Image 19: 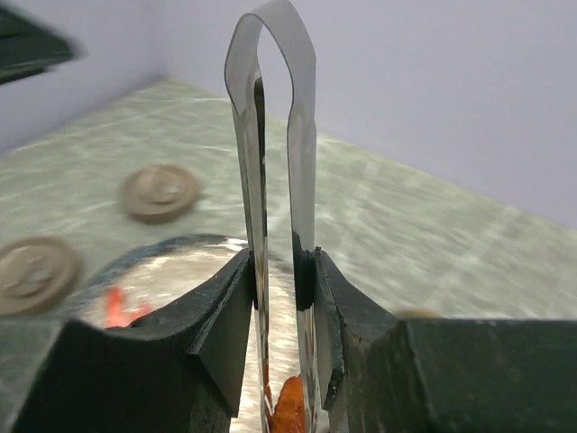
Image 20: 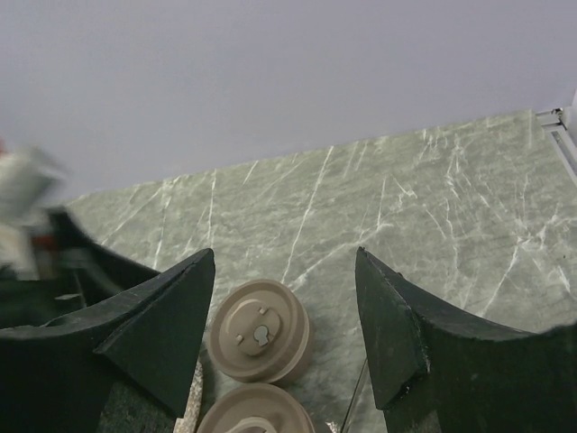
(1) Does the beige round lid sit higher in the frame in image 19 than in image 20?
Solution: yes
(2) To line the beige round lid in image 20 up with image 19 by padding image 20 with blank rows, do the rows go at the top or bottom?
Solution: bottom
